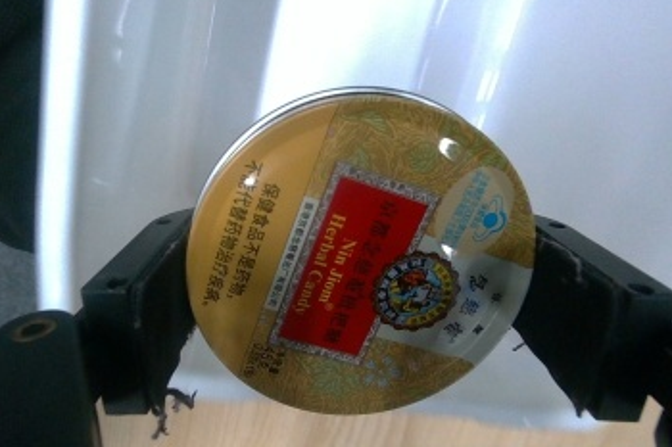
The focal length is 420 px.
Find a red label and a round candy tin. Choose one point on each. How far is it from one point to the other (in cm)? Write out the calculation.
Red label: at (369, 229), depth ≈ 7.9 cm
Round candy tin: at (360, 256), depth ≈ 8.1 cm
Offset across the image ≈ 0.5 cm
Depth offset = 8.1 - 7.9 = 0.2 cm
Total distance = √(offset across the image² + depth offset²) = √(0.5² + 0.2²) = 0.5 cm
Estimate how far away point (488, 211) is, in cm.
8.0
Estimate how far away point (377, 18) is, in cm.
20.7
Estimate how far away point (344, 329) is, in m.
0.086
